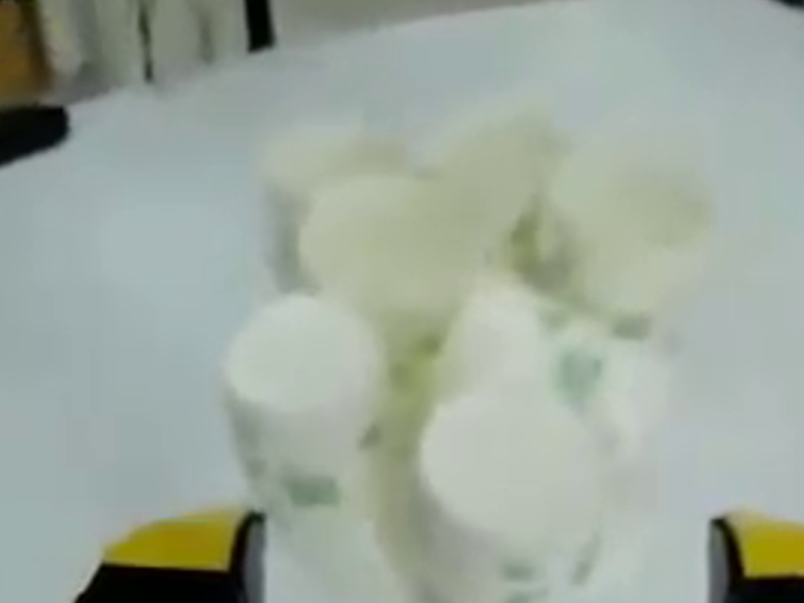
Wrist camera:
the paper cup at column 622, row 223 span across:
7.0 centimetres
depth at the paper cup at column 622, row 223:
25.3 centimetres
